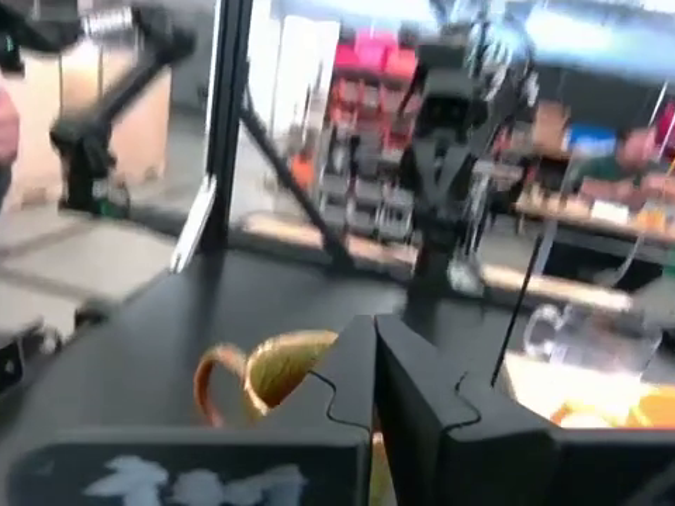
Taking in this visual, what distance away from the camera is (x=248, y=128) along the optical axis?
67.3 centimetres

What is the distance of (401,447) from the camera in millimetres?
79

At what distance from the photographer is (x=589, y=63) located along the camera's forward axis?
145.18 inches

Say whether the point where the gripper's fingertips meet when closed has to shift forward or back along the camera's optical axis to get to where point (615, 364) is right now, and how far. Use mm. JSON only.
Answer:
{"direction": "forward", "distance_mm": 269}

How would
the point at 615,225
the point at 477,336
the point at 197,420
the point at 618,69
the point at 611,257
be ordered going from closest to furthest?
1. the point at 197,420
2. the point at 477,336
3. the point at 615,225
4. the point at 611,257
5. the point at 618,69

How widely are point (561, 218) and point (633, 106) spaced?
2336mm

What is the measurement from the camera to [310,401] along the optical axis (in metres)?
0.064

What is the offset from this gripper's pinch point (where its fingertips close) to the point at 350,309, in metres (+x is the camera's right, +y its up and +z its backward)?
(0.009, -0.056, -0.488)

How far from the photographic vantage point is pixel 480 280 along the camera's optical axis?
72.1 cm

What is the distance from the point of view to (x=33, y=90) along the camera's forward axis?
273.6 cm

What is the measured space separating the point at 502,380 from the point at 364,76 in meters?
1.884

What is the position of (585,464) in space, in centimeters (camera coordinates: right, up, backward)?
(1.9, -1.6, -3.5)

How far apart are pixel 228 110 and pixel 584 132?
3.941 metres

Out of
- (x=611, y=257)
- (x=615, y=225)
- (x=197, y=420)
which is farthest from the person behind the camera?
(x=611, y=257)

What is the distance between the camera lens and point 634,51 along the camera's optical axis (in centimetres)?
357.4

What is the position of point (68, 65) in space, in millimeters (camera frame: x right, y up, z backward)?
(-1787, 1244, -2954)

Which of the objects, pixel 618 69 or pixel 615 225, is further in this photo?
pixel 618 69

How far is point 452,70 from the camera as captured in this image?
46.2cm

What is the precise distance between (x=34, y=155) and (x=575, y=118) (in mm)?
4077

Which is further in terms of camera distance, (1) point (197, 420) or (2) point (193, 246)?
(2) point (193, 246)

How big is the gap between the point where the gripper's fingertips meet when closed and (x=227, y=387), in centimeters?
33.6

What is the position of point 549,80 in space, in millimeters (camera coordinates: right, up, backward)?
(1744, 1421, -3775)

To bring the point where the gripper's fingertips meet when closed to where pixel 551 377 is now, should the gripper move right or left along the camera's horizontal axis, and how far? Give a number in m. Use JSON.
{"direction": "right", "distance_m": 0.198}

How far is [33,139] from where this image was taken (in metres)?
2.823

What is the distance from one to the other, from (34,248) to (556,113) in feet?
12.642

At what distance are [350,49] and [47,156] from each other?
2156 millimetres

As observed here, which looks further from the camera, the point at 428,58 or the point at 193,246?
the point at 193,246
